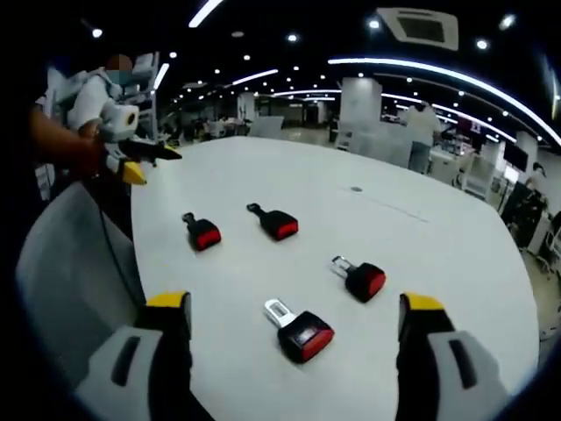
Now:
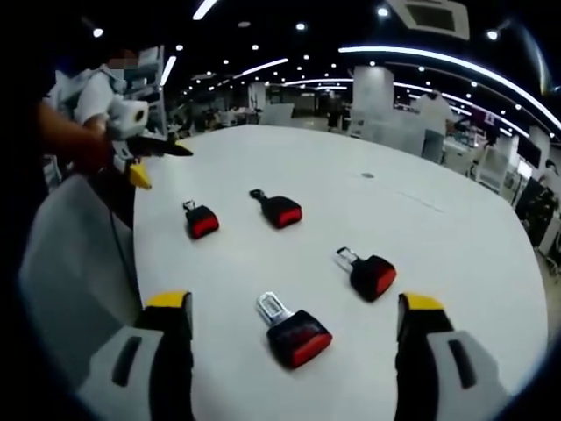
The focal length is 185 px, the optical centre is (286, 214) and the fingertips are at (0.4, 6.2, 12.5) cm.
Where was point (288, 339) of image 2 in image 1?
[296, 337]
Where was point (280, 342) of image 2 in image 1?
[289, 340]
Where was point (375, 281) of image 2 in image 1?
[368, 284]
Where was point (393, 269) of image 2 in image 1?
[382, 274]
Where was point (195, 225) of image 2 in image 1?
[198, 238]
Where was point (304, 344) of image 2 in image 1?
[311, 339]
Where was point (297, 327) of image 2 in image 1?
[304, 325]
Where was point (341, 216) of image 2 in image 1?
[333, 228]
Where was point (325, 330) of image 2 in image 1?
[328, 326]
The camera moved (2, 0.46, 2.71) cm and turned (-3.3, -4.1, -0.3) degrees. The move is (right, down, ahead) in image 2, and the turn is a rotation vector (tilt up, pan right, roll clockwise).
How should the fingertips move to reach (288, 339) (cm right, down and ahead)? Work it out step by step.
Match in image 1: (296, 337)
Lens distortion: too large to triangulate
Estimated depth ≈ 13.6 cm
Right of the camera ≈ 0.1 cm
Down from the camera ≈ 11.0 cm
From the fingertips = (right, down, depth) − fingertips = (0.1, 11.0, 13.6) − (0.4, 6.2, 12.5) = (-0.3, 4.8, 1.1) cm
Is that point where the fingertips would close? no
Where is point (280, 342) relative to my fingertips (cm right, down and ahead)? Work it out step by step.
Match in image 1: (289, 340)
Lens distortion: too large to triangulate
Estimated depth ≈ 13.5 cm
Right of the camera ≈ -0.6 cm
Down from the camera ≈ 11.2 cm
From the fingertips = (right, down, depth) − fingertips = (-0.6, 11.2, 13.5) − (0.4, 6.2, 12.5) = (-1.0, 5.0, 1.0) cm
Is that point where the fingertips would close? no
